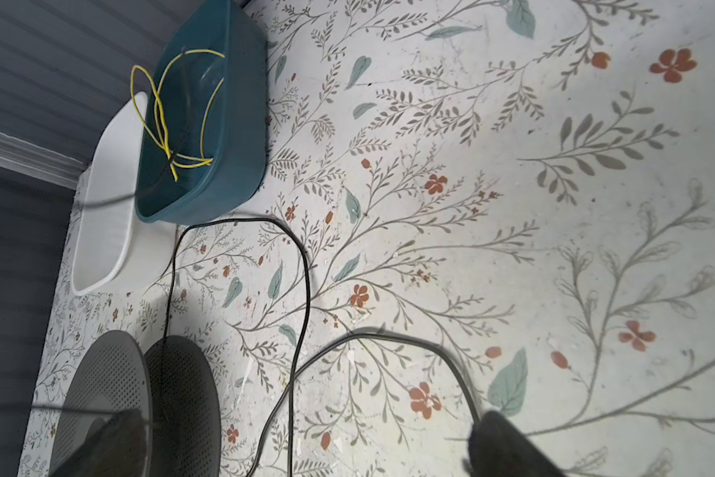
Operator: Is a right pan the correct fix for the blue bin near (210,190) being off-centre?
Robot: no
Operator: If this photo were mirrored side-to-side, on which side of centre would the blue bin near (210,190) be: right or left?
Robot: right
